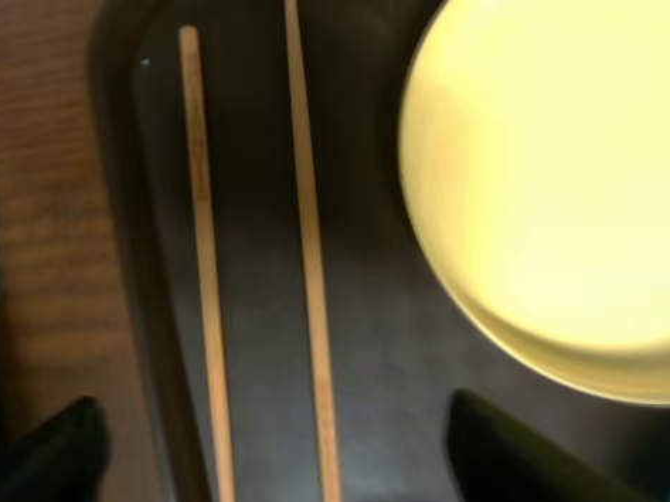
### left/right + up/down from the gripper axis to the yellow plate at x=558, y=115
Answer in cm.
12.0 to the right, 4.2 up

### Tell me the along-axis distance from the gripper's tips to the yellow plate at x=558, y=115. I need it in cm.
12.3

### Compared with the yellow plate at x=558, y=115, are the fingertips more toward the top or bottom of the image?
bottom

